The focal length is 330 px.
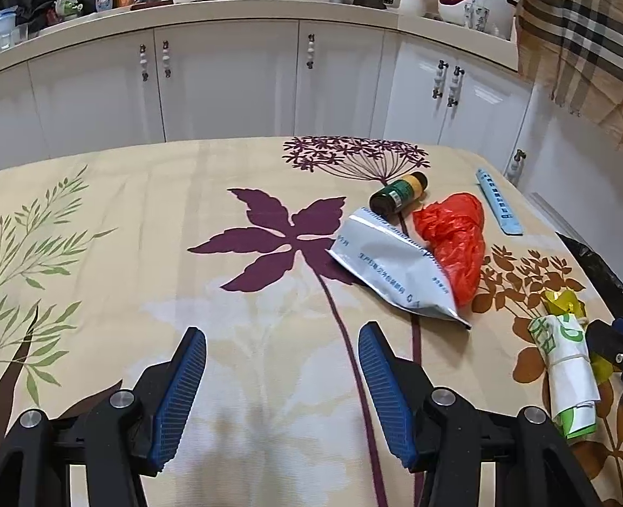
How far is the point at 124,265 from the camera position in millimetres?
200

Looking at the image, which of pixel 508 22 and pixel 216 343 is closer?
pixel 216 343

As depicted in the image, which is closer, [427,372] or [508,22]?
[427,372]

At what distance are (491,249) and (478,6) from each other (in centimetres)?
92.5

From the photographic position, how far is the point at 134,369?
14.8cm

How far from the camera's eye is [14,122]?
2.283 feet

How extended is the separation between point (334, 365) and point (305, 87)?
102.5 centimetres

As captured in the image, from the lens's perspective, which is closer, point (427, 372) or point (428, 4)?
point (427, 372)

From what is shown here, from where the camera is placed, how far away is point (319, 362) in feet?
0.546

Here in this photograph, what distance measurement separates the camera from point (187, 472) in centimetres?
11.5

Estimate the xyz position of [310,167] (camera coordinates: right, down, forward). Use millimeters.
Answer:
(0, -83, 313)

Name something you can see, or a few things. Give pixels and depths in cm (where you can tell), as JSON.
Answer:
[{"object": "light blue tube", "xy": [498, 201], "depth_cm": 28.4}, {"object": "flowered tablecloth", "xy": [115, 267], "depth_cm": 19.8}, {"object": "orange plastic bag", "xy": [453, 233], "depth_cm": 19.5}, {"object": "yellow band", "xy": [413, 184]}, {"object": "silver pouch", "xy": [391, 267], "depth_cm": 19.8}]

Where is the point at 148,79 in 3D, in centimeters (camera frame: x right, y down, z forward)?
(-48.1, -53.1, 81.3)

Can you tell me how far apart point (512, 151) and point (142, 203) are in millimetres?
745

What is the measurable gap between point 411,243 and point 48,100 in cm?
112.7

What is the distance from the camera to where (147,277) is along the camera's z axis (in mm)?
194

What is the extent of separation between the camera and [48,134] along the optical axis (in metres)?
0.784

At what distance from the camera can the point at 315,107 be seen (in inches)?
41.51
